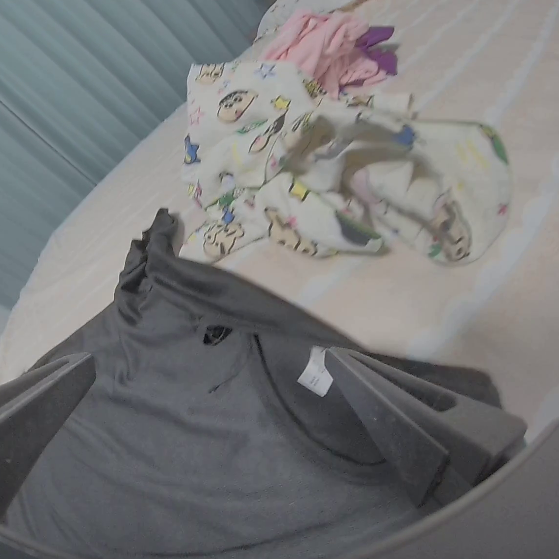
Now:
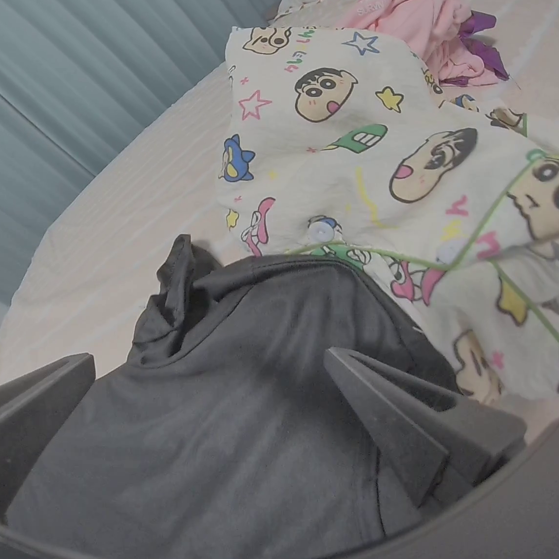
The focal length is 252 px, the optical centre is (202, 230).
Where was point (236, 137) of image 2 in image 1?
[188, 136]
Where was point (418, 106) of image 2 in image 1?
[298, 105]
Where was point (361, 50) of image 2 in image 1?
[264, 75]
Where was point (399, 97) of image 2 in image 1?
[288, 101]
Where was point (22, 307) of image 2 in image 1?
[31, 295]
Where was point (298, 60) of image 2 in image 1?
[225, 86]
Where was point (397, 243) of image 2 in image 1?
[255, 176]
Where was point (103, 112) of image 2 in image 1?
[103, 127]
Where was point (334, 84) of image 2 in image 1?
[241, 99]
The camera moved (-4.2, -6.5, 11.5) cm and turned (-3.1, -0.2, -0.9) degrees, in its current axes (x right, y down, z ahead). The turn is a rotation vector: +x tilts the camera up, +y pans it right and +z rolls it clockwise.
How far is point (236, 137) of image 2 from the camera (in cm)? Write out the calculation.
In image 1: (188, 136)
Lens distortion: small
Without the rotation = (188, 136) rotated by (3.1, 0.2, 0.9) degrees = (190, 120)
Shift in x = 190 − 236 = -46 px
Pixels from centre = 190 − 202 = -12 px
Depth = (focal length × move right − pixels from centre × move ahead) / shift = (252 × (-4.2) − (-12) × 11.5) / (-46) = (-1058.4 − (-138)) / (-46) = -920.4 / (-46) = 20.0 cm
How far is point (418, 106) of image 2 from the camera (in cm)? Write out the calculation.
In image 1: (298, 105)
Lens distortion: too large to triangulate
Depth ≈ 13.4 cm
